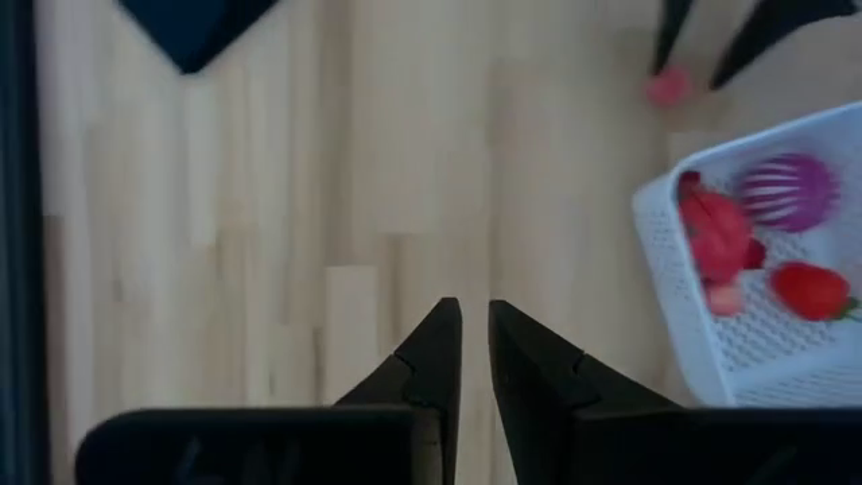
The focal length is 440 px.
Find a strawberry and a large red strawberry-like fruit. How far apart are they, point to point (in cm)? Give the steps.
Strawberry: at (812, 290), depth ≈ 30.8 cm
Large red strawberry-like fruit: at (717, 224), depth ≈ 29.5 cm
Difference in the image plane ≈ 9.0 cm
Depth difference = 30.8 - 29.5 = 1.3 cm
Distance = √(difference in the image plane² + depth difference²) = √(9.0² + 1.3²) = 9.1 cm
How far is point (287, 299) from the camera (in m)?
0.363
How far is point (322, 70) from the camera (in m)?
0.357
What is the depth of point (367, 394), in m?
0.062
